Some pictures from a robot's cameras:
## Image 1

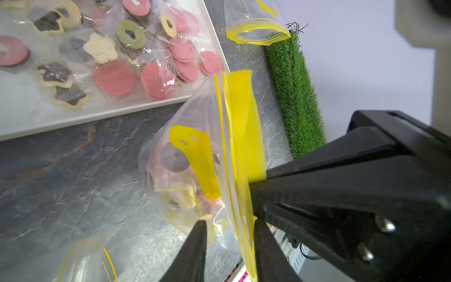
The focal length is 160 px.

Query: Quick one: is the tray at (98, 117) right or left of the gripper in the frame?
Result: left
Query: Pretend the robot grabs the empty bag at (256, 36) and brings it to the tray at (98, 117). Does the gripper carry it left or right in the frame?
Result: left
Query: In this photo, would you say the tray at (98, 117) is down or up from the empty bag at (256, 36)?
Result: down
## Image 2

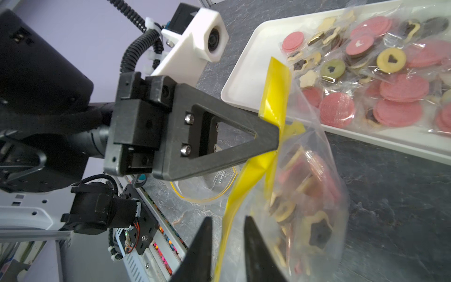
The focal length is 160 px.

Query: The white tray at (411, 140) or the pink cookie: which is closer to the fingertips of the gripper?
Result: white tray
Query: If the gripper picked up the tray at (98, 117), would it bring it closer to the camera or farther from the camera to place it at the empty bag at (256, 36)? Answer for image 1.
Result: farther
